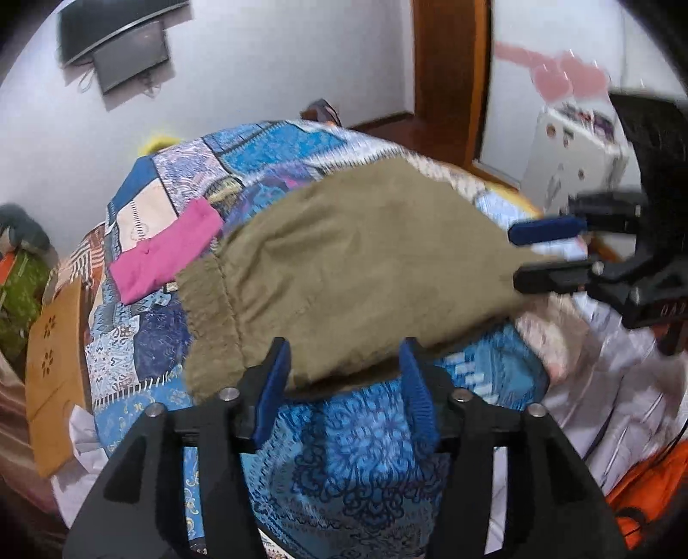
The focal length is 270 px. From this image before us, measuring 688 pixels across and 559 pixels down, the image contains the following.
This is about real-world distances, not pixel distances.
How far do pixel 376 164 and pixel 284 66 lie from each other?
147.0cm

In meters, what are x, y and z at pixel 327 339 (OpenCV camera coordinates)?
(-0.012, 0.042, 0.174)

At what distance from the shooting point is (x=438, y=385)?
8.4 centimetres

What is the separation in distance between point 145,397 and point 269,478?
22.2 cm

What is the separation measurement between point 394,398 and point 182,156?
30.71 inches

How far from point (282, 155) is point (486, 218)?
442 mm

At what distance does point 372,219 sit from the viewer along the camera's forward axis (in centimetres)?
27.2

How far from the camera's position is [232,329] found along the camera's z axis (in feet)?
0.640

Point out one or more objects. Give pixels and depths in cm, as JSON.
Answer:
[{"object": "folded olive-green cotton pants", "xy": [357, 267], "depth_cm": 21.5}]

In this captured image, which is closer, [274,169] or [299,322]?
[299,322]

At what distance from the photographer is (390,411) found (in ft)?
0.463

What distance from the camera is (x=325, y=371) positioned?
0.501 feet

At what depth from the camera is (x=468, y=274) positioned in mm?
211

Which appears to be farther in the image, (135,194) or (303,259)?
(135,194)

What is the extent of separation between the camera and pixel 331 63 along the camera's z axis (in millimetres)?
1399

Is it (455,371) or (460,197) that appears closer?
(455,371)

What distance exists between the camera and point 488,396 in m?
0.140

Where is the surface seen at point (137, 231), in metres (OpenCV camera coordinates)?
(-0.486, -0.107, 0.471)
